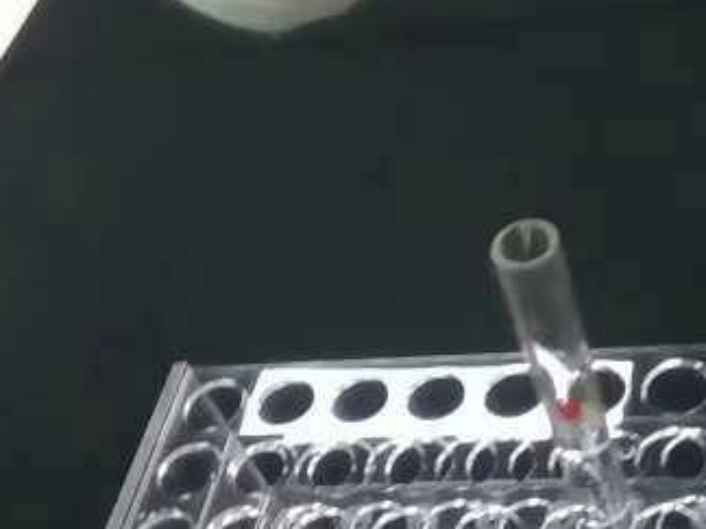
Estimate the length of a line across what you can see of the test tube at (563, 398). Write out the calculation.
Real size: about 1.4 cm
Opposite edges: (544, 405), (598, 387)
Size in the image = sqrt((598 - 544)^2 + (405 - 387)^2) = 57 px
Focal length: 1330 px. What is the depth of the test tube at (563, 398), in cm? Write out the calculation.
Depth = focal length * real size / size in the image = 1330 * 1.4 / 57 = 32.7 cm
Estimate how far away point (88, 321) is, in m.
0.55
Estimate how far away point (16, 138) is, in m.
0.65
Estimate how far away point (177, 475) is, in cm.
38.8
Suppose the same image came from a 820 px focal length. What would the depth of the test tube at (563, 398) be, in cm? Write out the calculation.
Depth = focal length * real size / size in the image = 820 * 1.4 / 57 = 20.1 cm
